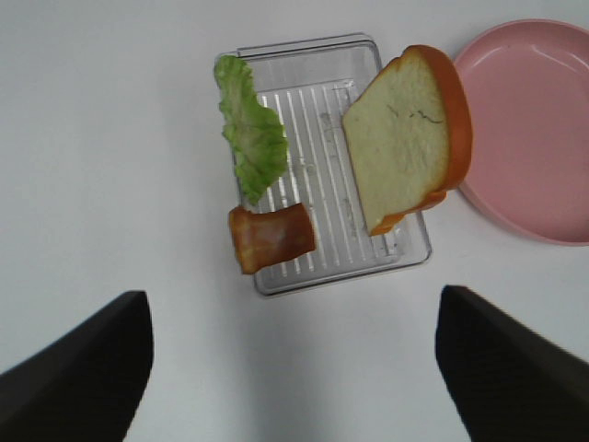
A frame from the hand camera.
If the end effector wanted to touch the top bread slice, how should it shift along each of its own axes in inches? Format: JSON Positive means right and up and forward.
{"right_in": 3.1, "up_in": 0.4, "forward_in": 7.8}
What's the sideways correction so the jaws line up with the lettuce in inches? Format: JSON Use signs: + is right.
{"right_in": -1.2}
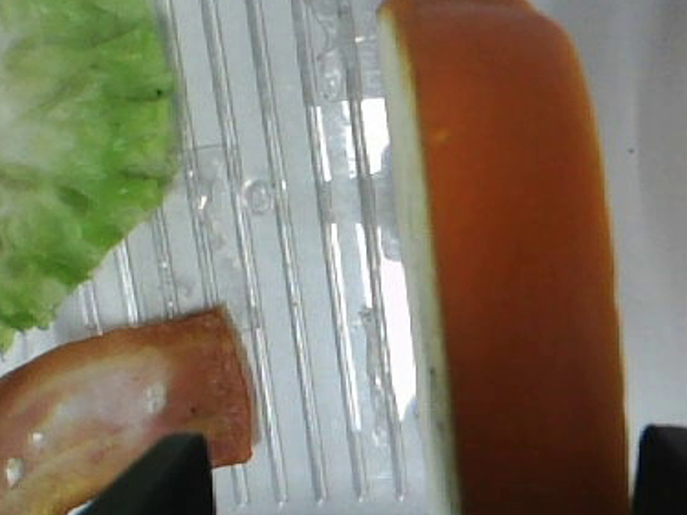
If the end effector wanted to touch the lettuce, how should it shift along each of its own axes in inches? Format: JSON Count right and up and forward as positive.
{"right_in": -3.7, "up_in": 1.5, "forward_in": 4.3}
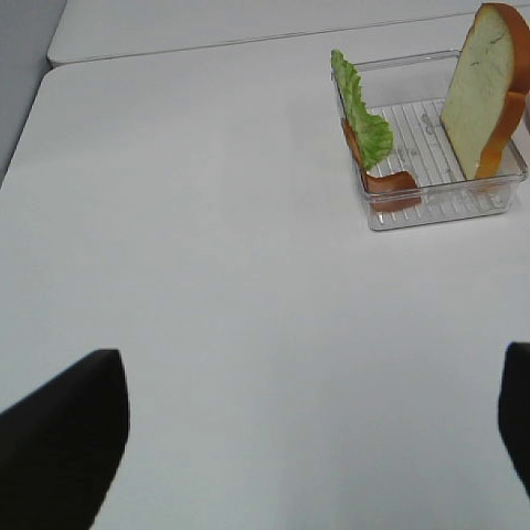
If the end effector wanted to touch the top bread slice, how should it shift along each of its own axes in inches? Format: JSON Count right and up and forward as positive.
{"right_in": 5.9, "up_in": 0.6, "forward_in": 14.3}
